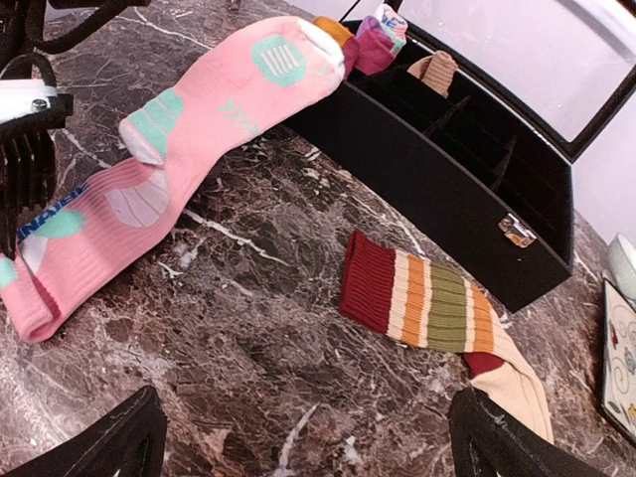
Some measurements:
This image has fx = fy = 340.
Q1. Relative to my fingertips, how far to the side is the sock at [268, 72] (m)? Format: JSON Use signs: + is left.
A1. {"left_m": 0.031}

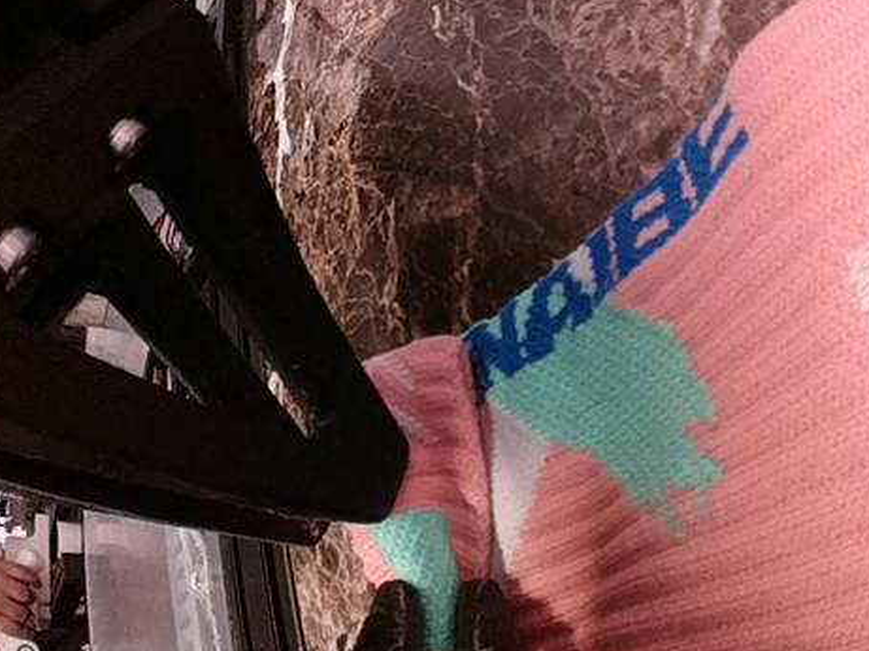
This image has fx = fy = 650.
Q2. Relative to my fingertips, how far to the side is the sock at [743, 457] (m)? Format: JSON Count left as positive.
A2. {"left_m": -0.032}

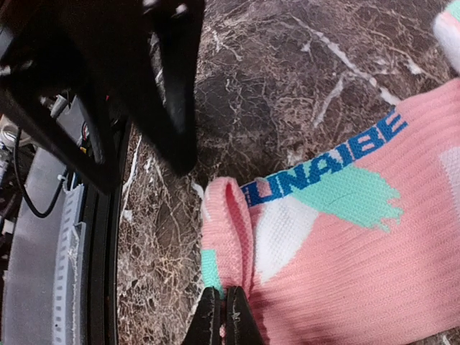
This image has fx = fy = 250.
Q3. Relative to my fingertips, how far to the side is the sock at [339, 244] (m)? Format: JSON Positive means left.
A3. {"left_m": -0.041}

